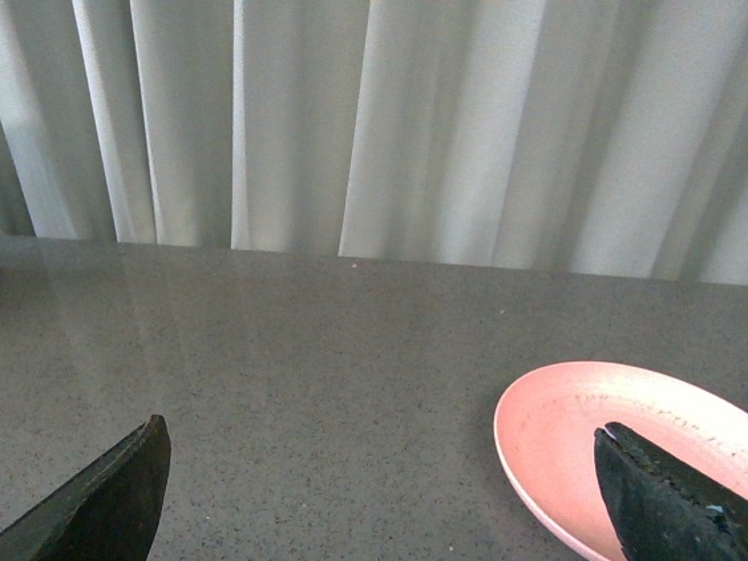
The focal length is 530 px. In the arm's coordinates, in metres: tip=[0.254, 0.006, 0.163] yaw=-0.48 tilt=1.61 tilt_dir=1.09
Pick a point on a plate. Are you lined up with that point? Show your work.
Plate: at (549, 412)
Where the gripper would land if it went straight down: below the image
Gap right in the image ≈ 0.188 m
Gap up in the image ≈ 0.288 m
Image right, in the arm's axes = (cos(yaw), sin(yaw)) = (cos(-0.48), sin(-0.48)) = (0.887, -0.462)
Image up, in the arm's axes = (-sin(yaw), cos(yaw)) = (0.462, 0.887)
Move = gap right × image right + gap up × image up = 0.188 × (0.887, -0.462) + 0.288 × (0.462, 0.887) = (0.300, 0.169) m
Goal = tip + move = (0.254, 0.006) + (0.300, 0.169) = (0.554, 0.175) m
Distance to move = √(0.300² + 0.169²) = 0.344 m
Lined up (within 0.02 m)? 0.344 ≥ 0.02, so no
